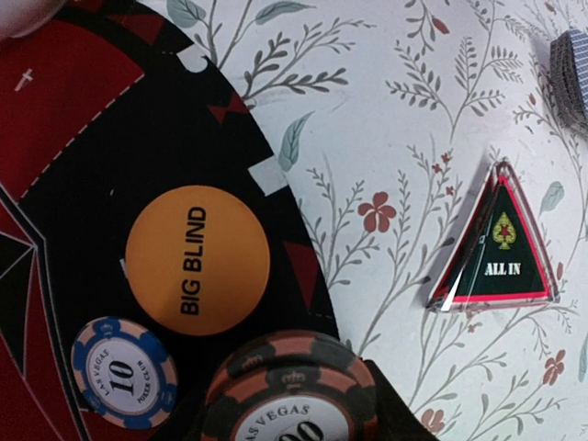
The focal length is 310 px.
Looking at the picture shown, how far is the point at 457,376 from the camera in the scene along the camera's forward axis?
0.100 meters

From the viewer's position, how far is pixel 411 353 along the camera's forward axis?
10.1cm

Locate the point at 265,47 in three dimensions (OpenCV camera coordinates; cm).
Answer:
(-1.1, -6.8, 11.4)

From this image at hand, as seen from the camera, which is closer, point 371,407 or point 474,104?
point 371,407

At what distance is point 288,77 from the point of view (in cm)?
11.2

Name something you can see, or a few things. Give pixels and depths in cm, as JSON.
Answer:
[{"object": "orange BIG BLIND disc", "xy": [197, 260], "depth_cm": 9.6}, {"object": "black-red triangular marker", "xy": [496, 246], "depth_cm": 10.3}]

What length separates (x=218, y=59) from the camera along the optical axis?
0.112m

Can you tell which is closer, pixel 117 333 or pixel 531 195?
pixel 117 333

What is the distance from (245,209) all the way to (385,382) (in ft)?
0.216

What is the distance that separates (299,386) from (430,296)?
0.223 ft

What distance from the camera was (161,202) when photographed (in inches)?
3.86

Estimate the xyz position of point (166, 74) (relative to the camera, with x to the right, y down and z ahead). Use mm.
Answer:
(-49, -55, 108)

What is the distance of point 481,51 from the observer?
0.121 meters

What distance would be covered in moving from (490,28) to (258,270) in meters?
0.170

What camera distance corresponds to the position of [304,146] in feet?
0.356

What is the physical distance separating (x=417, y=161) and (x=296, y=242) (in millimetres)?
55

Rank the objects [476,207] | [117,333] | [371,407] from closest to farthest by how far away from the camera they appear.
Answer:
[371,407]
[117,333]
[476,207]

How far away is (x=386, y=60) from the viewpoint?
116 millimetres
